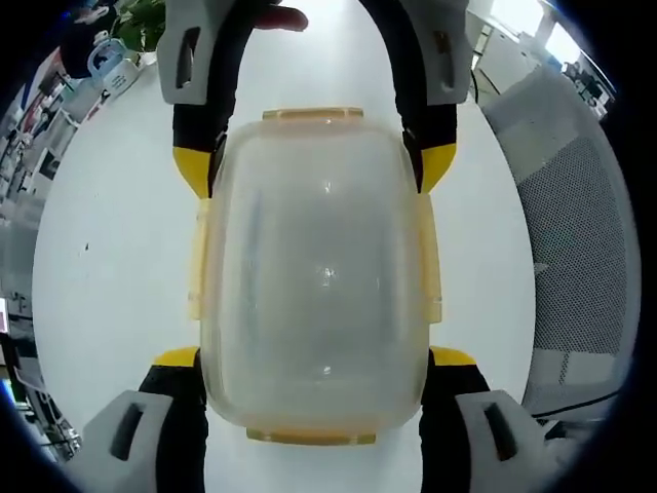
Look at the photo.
Estimate the distance between the camera and the point at (144, 318). (Unit: cm) Round it. Leave out the unit.
16
How far into the scene is the point at (154, 259), counting from the camera? (Unit: cm) Round it. Leave out the unit.
17
How far is the point at (157, 288) located from the point at (333, 104)? (Unit: cm) Round it. Leave out the unit.
27
Measure how far the point at (179, 341) and the point at (443, 367) are from each other. (Unit: cm) Round it. Leave out the unit.
21
The point at (460, 157) — depth? (Unit: cm) Round it. Leave out the unit.
19
